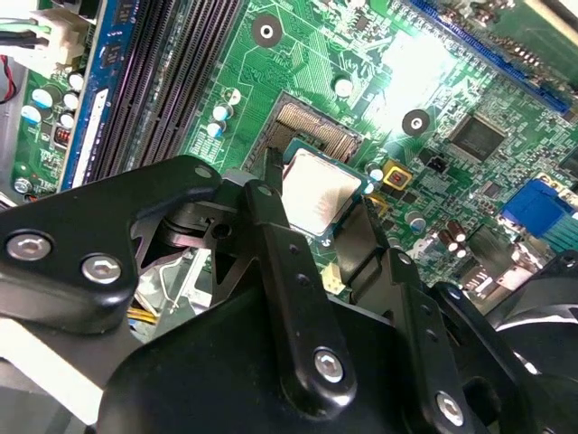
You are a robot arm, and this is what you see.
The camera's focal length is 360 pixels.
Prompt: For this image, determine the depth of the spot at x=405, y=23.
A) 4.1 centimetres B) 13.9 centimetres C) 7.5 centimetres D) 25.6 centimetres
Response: B)

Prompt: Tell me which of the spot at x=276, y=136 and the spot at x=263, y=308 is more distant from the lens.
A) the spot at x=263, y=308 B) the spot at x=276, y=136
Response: B)

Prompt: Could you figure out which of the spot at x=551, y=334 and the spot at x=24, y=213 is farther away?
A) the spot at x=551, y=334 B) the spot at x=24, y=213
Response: A)

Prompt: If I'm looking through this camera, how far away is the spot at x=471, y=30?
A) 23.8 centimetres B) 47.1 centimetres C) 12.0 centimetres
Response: C)

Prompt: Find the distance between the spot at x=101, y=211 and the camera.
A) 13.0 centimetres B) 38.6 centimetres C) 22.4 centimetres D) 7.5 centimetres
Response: D)

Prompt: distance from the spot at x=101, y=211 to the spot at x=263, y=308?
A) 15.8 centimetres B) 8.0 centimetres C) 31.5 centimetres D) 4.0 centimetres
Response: D)

